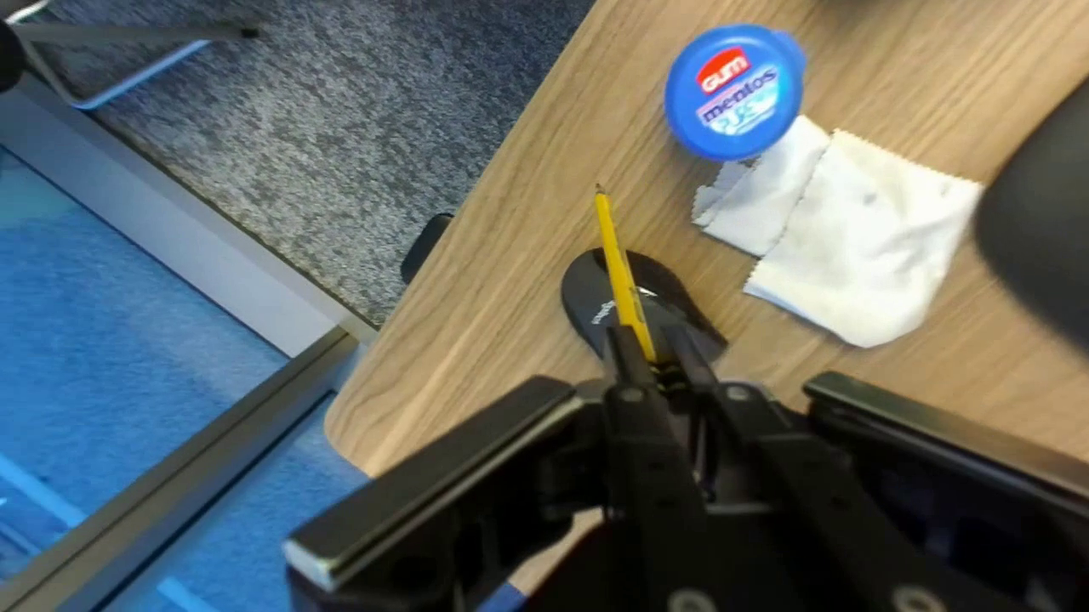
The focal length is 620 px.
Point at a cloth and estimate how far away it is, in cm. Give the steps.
Position in the image: (852, 269)
Endpoints: (792, 311), (866, 142)
Size in pixels = √((866 - 792)² + (311 - 142)²) = 184 px
Real size ≈ 10.1 cm
Distance = focal length × real size / size in pixels = 620 × 10.1 / 184 = 34.0 cm
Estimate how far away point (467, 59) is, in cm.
109.6
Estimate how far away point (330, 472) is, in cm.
119.7
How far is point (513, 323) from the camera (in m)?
0.430
